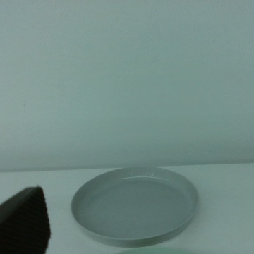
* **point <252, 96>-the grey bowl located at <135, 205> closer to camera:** grey bowl located at <135, 205>
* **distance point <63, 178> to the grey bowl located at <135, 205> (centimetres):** 16.1
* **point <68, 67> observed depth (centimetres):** 63.0
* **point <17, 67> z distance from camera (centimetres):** 63.6
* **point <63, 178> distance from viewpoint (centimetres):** 59.4
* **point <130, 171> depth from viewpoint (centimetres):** 58.5
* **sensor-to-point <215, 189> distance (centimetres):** 53.0
